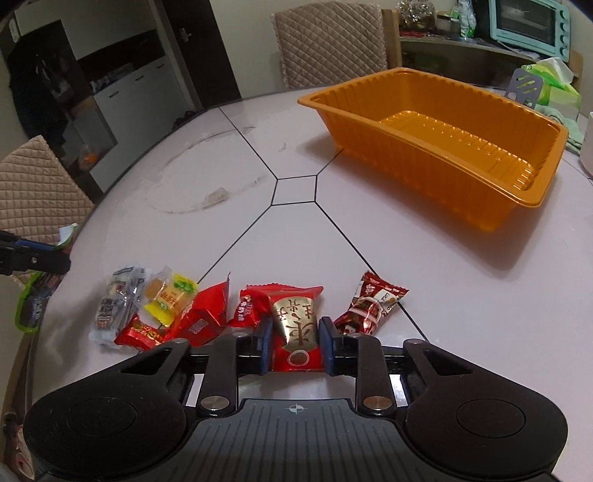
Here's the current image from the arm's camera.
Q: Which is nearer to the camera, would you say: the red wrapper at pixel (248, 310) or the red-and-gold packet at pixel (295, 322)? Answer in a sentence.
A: The nearer one is the red-and-gold packet.
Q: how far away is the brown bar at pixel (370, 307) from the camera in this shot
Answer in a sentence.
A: The depth is 170 mm.
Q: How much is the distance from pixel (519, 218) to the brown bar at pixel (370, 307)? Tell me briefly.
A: Looks like 188 mm.
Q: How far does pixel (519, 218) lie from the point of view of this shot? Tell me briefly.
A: Approximately 205 mm.
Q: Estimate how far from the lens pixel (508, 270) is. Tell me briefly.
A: About 178 mm.
